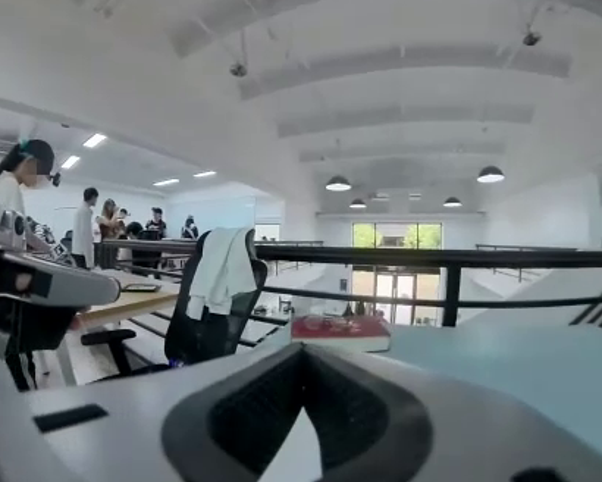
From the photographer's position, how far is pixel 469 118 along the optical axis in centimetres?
330.9

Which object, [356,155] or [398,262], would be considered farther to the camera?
[356,155]

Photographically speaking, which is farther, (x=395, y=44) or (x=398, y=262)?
(x=395, y=44)

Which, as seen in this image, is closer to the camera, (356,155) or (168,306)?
(168,306)

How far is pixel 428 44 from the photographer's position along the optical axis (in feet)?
7.100

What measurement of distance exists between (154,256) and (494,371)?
3.350 metres

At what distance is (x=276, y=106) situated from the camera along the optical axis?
391.9 centimetres

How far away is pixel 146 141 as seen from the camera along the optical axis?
7.945ft

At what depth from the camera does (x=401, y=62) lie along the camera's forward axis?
2.519 m

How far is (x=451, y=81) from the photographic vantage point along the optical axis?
2700mm

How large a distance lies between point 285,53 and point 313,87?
0.844m

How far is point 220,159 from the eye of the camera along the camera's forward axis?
3660 mm

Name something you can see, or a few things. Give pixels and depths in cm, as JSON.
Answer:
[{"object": "red book", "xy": [341, 329], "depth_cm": 59.0}]

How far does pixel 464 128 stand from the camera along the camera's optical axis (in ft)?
12.090

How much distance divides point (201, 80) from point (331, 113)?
2.497m

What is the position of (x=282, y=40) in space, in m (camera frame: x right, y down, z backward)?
(-0.275, -2.686, -2.367)

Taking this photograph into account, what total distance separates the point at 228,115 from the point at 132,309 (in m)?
3.778

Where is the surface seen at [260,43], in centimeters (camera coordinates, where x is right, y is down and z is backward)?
(-57.7, -267.5, -239.8)
